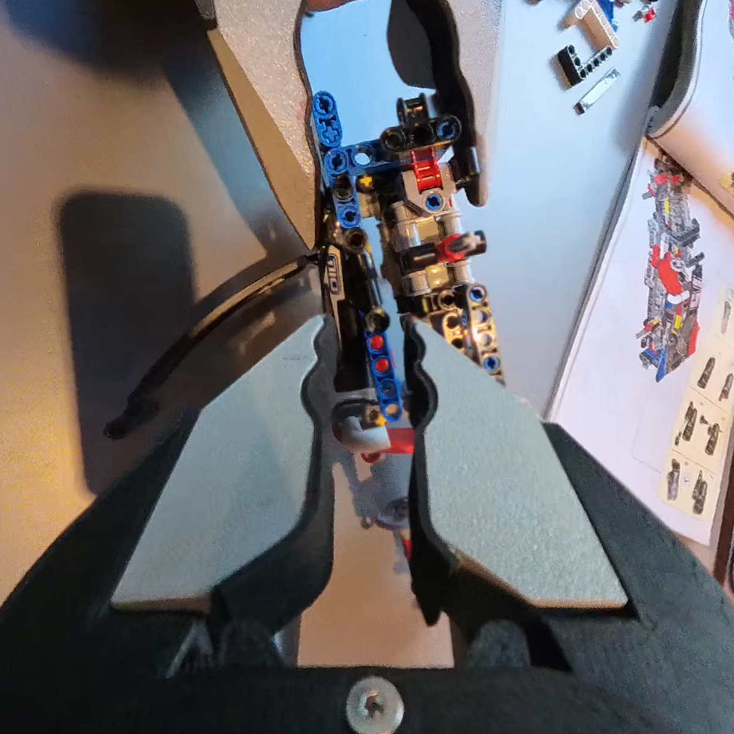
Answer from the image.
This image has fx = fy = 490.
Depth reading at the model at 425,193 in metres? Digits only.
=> 0.155
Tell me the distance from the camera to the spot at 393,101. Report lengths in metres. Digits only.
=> 0.261
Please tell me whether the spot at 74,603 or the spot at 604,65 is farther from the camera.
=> spot at 604,65
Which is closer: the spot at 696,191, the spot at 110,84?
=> spot at 110,84
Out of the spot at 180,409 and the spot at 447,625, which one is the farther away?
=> spot at 447,625
